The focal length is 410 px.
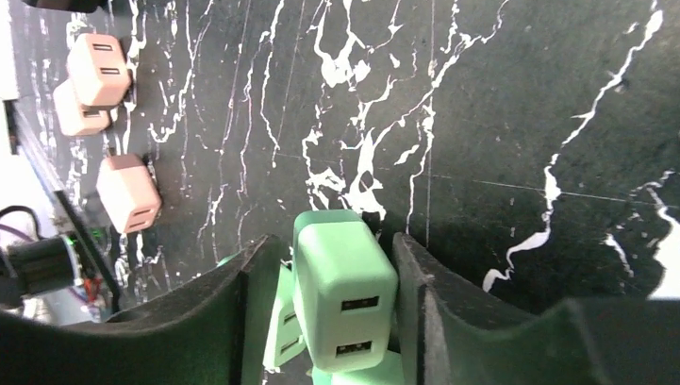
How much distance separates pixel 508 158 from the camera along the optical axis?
11.8 centimetres

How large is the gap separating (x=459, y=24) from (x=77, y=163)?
45.2cm

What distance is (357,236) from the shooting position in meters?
0.140

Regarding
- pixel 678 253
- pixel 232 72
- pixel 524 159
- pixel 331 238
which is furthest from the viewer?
pixel 232 72

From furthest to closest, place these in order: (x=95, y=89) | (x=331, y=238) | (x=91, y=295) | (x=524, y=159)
(x=91, y=295) → (x=95, y=89) → (x=331, y=238) → (x=524, y=159)

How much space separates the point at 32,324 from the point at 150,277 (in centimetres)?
34.6

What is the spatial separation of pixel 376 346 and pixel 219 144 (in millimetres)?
147

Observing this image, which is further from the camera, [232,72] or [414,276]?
[232,72]

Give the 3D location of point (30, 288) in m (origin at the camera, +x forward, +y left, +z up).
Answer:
(0.448, 0.332, -0.103)

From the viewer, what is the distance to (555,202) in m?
0.111

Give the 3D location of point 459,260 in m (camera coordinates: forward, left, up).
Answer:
(0.136, -0.040, -0.023)

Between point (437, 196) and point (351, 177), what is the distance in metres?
0.040

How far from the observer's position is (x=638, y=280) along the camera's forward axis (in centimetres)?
10.0

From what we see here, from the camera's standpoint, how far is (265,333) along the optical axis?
0.126 meters

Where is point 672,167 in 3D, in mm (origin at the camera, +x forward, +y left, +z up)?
(91, -77, 6)

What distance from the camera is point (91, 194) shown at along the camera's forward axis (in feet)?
1.414

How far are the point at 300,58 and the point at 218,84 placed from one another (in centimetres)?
6.8

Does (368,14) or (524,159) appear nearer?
(524,159)

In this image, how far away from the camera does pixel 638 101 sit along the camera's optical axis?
0.306 feet

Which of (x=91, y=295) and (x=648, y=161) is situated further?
(x=91, y=295)

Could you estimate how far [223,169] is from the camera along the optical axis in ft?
0.768

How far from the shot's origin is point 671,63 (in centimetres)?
8.8

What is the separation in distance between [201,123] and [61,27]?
0.862 feet
